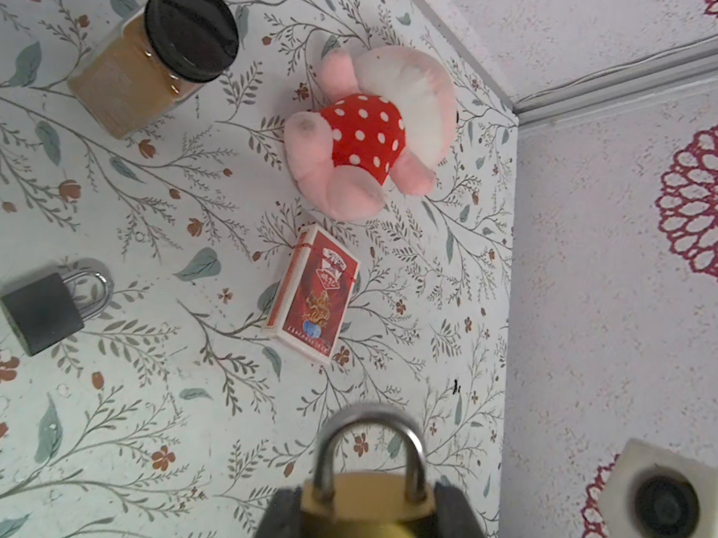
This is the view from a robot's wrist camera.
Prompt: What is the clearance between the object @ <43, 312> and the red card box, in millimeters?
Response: 109 millimeters

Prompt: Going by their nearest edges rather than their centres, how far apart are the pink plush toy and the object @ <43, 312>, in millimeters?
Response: 142 millimeters

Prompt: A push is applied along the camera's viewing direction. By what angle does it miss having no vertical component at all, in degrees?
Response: 44°

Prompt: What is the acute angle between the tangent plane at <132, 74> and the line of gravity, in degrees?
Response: 3°

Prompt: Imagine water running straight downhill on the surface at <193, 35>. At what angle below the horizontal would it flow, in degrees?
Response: 7°

